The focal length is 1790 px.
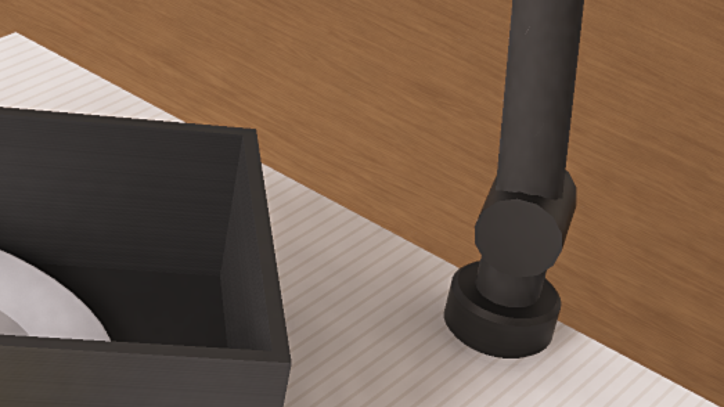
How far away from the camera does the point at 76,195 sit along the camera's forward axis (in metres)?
1.223

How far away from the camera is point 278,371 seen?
3.314 ft

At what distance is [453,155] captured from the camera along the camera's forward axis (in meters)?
2.974

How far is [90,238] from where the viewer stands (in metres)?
1.244

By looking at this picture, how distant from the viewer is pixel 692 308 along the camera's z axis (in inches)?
106.55

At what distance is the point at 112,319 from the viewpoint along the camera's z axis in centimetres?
121.0

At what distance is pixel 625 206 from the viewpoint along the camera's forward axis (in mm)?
2929

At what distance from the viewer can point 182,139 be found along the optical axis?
120.9cm

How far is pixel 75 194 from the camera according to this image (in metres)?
1.223
